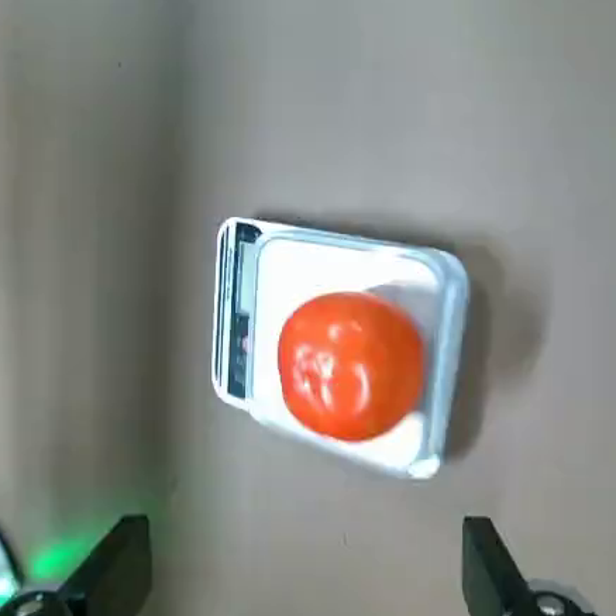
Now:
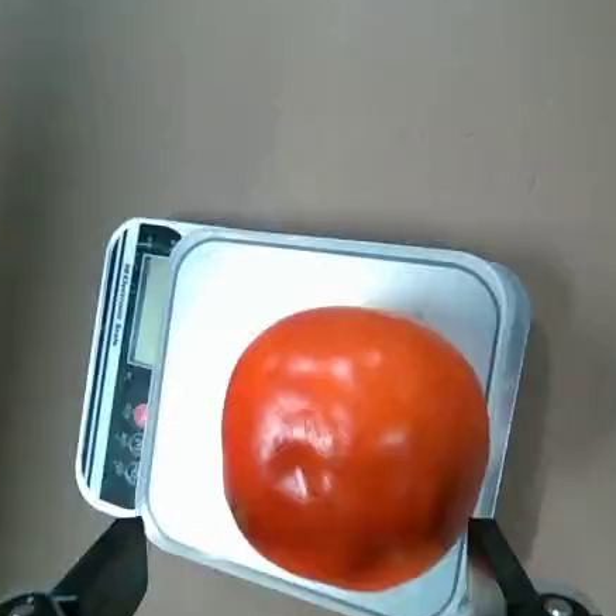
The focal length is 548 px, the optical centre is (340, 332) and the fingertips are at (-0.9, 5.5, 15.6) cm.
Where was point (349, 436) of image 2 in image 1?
[336, 368]
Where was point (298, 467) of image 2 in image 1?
[310, 383]
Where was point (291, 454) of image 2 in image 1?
[307, 376]
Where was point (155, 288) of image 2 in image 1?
[248, 264]
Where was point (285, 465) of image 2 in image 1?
[304, 382]
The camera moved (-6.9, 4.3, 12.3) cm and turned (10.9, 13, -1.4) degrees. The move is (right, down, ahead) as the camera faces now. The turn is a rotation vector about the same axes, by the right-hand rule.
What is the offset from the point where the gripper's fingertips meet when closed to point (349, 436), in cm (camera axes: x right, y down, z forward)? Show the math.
Same point in image 1: (336, 368)
Lens distortion: small
Without the rotation = (336, 368) rotated by (-10.9, -13, 1.4) degrees = (204, 477)
Parallax in x = 204 - 349 = -145 px
Pixels from centre = 204 - 340 = -136 px
Depth = (focal length * move right - pixels from centre * move ahead) / parallax = (548 * (-6.9) - (-136) * 12.3) / (-145) = (-3781.2 - (-1672.8)) / (-145) = -2108.4 / (-145) = 14.5 cm
Right of the camera = (x - centre x) * depth / focal length = (349 - 340) * 14.5 / 548 = 0.2 cm
Down from the camera = (y - centre y) * depth / focal length = (436 - 332) * 14.5 / 548 = 2.8 cm
From the fingertips = (right, down, depth) - fingertips = (0.2, 2.8, 14.5) - (-0.9, 5.5, 15.6) = (1.1, -2.7, -1.1) cm
Between the fingers? no
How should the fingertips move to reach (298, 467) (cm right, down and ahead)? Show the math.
Same point in image 1: (310, 383)
Lens distortion: small
Without the rotation = (310, 383) rotated by (-10.9, -13, 1.4) degrees = (175, 494)
Parallax in x = 175 - 298 = -123 px
Pixels from centre = 175 - 340 = -165 px
Depth = (focal length * move right - pixels from centre * move ahead) / parallax = (548 * (-6.9) - (-165) * 12.3) / (-123) = (-3781.2 - (-2029.5)) / (-123) = -1751.7 / (-123) = 14.2 cm
Right of the camera = (x - centre x) * depth / focal length = (298 - 340) * 14.2 / 548 = -1.1 cm
Down from the camera = (y - centre y) * depth / focal length = (467 - 332) * 14.2 / 548 = 3.5 cm
From the fingertips = (right, down, depth) - fingertips = (-1.1, 3.5, 14.2) - (-0.9, 5.5, 15.6) = (-0.2, -2.0, -1.4) cm
Between the fingers? no
